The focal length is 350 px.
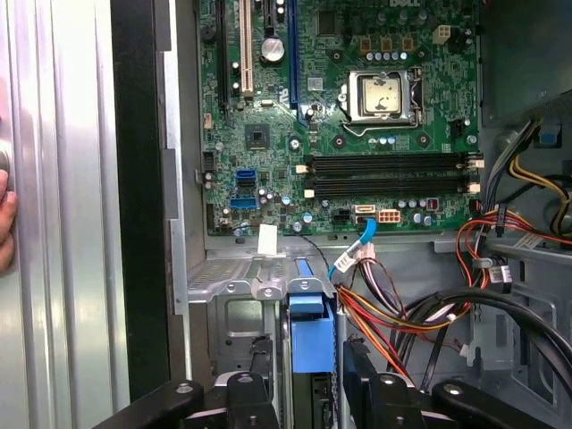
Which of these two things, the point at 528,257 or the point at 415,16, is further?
the point at 415,16

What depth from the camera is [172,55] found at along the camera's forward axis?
162 mm

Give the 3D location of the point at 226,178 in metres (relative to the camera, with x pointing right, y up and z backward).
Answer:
(-0.053, 0.036, -0.315)

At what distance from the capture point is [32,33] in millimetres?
325

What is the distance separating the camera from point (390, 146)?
1.042 ft

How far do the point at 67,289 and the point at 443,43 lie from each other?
416 millimetres

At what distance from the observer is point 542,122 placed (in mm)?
318

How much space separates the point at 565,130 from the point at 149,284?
381 millimetres

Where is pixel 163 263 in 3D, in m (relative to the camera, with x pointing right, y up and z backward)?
(-0.055, -0.020, -0.159)

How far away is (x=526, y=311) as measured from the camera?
0.766 ft

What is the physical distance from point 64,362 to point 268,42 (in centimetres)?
35.3

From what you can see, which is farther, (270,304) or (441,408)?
(270,304)

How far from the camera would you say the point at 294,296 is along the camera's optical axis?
0.580ft

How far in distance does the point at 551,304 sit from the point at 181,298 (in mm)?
242

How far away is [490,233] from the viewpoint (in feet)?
1.012

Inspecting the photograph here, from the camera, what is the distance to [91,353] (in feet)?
1.101

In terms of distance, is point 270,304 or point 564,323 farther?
point 564,323
